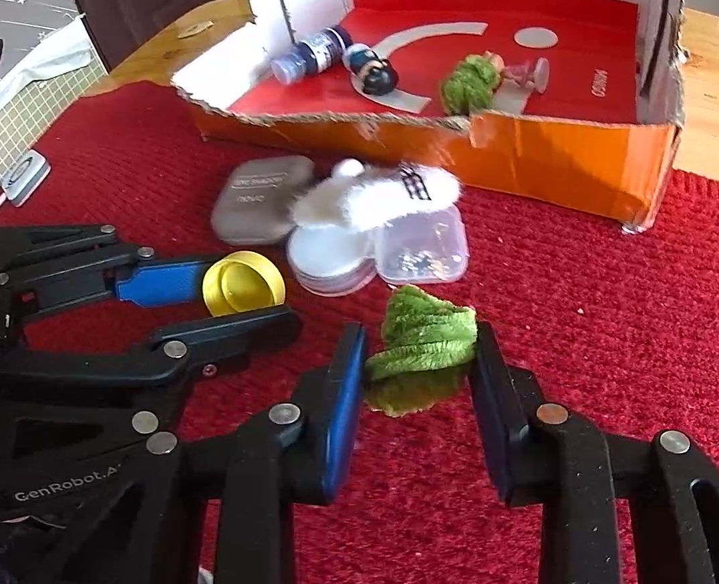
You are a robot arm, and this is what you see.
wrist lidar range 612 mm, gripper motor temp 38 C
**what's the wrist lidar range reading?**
612 mm

**What's the spatial distance between the point at (x=362, y=212) and the red mat located at (x=685, y=338) (centimetres)? Roughly is fine. Write numbers in words.**
Thirteen centimetres.

**Where along the depth axis is the point at (x=579, y=235), counting from the camera (centimetres)? Roughly is fine. Write numbers in words.**
Fifteen centimetres.

**In this picture, how far from the camera is the red mat located at (x=685, y=338) (centimetres)? Roughly is fine. Write numbers in words.**
Eleven centimetres.

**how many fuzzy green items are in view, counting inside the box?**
two

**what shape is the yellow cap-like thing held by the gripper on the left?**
round

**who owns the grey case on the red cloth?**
can't tell from the photo

